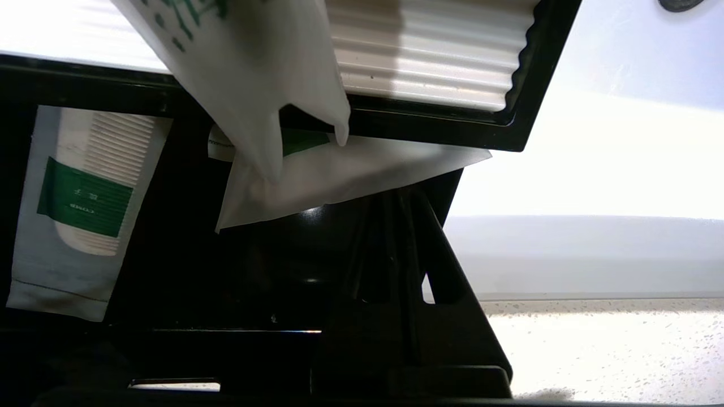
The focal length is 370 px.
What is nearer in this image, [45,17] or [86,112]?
[45,17]

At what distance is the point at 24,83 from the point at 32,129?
68 millimetres

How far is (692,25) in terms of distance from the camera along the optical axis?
0.961 feet

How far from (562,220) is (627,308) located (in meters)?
0.096

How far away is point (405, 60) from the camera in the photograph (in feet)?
0.285

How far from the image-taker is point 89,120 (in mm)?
127

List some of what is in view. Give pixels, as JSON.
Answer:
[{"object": "white packet", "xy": [350, 174]}]

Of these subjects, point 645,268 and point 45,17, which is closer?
point 45,17

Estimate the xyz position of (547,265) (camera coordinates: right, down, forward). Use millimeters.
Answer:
(182, 56, 357)

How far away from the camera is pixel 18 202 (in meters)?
0.142

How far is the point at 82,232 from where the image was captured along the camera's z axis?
151 mm

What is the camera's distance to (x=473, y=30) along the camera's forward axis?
0.281 ft

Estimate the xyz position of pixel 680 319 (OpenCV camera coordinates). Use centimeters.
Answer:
(26.4, 9.2, 30.0)

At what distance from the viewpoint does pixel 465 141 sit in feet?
0.324

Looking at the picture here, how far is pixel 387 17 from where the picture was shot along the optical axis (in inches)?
3.21

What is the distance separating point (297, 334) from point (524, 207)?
0.241m

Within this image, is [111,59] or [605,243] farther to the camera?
[605,243]

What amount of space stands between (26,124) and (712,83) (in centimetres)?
46.8
